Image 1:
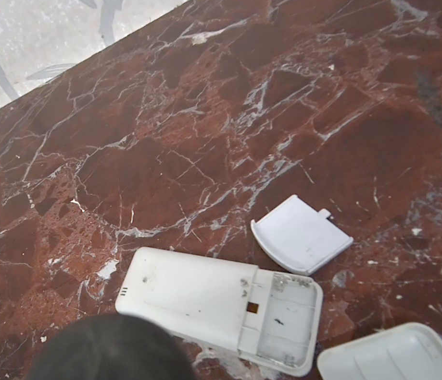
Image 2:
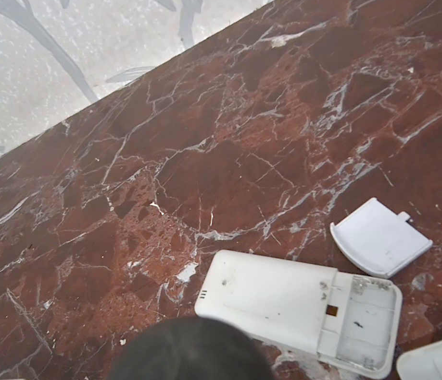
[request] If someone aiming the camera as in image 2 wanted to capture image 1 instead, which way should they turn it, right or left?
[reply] right
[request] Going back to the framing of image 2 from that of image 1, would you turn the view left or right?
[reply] left
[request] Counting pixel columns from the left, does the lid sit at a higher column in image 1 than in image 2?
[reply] no
